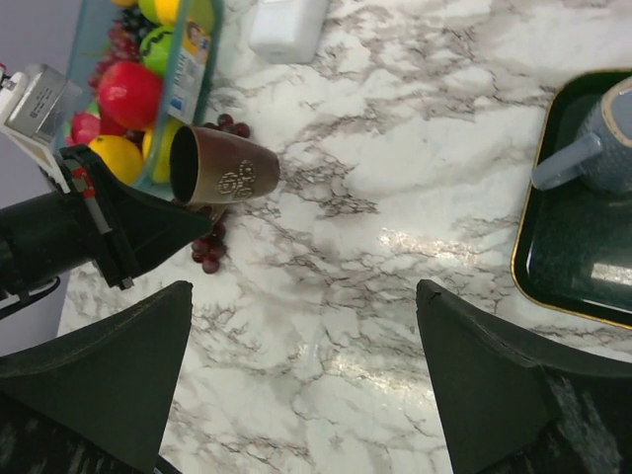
If you were aiming the camera, would you swing it right or left to put the mug dead centre?
left
Say the mug is blown leftward. Does it drift toward the middle or the edge of the image?
the edge
